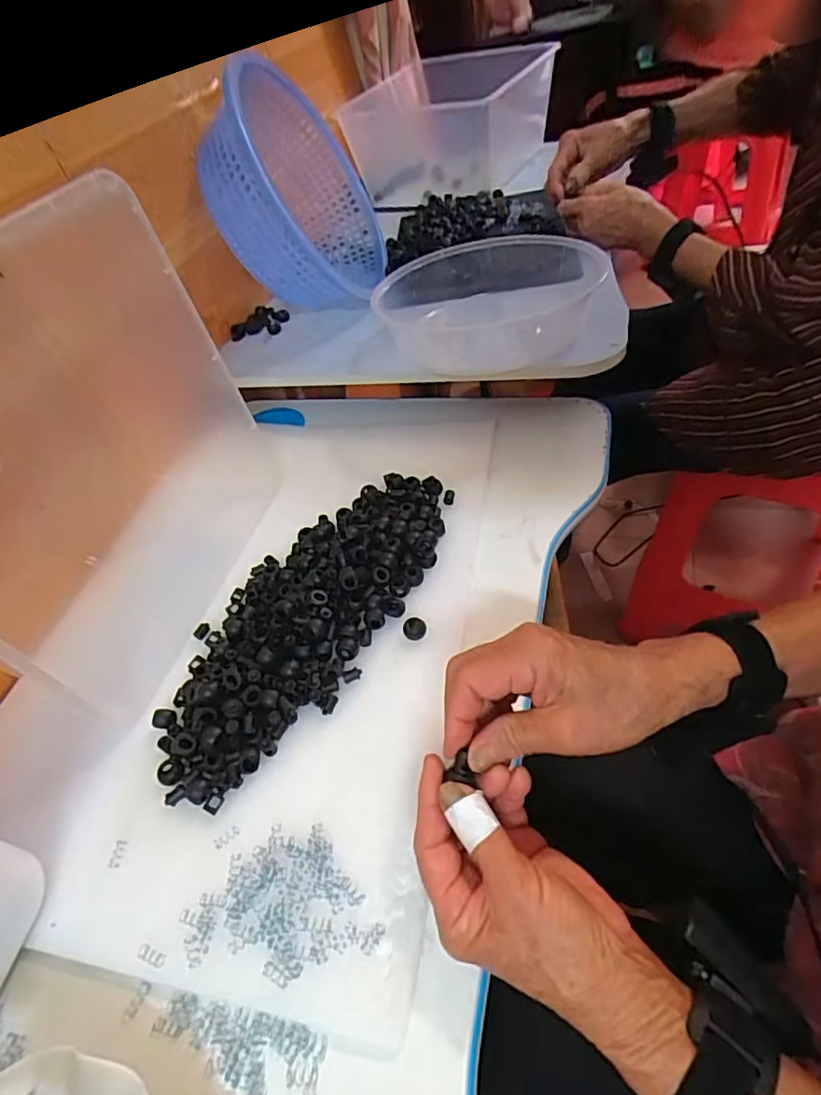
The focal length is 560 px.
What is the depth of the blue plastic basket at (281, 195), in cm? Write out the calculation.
Opposite edges: (225, 63), (361, 306)
Physical span ≈ 35.8 cm
Span in the image = √((361 - 225)² + (306 - 63)²) = 278 px
Depth = focal length × physical span / span in the image = 560 × 35.8 / 278 = 72.1 cm
